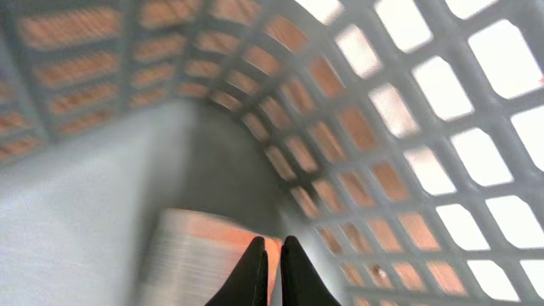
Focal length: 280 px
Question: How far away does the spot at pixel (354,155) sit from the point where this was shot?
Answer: about 6.6in

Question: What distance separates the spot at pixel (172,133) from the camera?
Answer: about 7.5in

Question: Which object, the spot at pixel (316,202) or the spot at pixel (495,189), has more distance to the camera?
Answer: the spot at pixel (316,202)

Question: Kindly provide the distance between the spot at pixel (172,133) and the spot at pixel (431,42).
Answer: about 6.3in

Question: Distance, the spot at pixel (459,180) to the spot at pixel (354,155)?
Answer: about 2.2in

